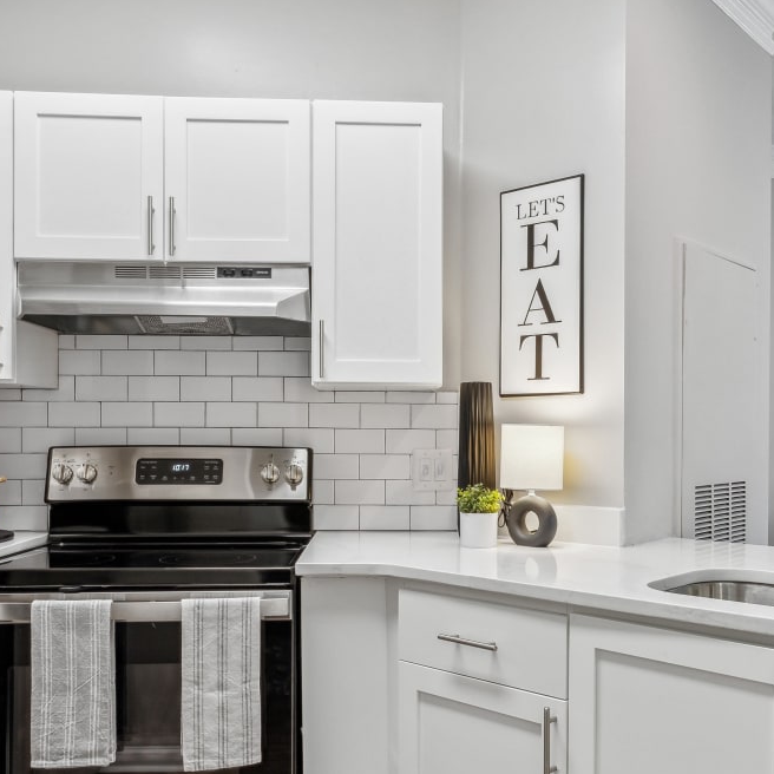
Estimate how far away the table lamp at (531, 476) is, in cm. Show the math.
Opposite edges: (533, 424), (529, 546)
Real size ~ 32.5 cm
Size in the image = sqrt((533 - 529)**2 + (546 - 424)**2) = 122 px
Focal length ~ 820 px
Depth = focal length * real size / size in the image = 820 * 32.5 / 122 = 218.4 cm
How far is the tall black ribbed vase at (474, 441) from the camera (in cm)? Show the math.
Opposite edges: (476, 382), (476, 485)
Real size ~ 29.6 cm
Size in the image = 485 - 382 = 103 px
Depth = focal length * real size / size in the image = 820 * 29.6 / 103 = 235.7 cm
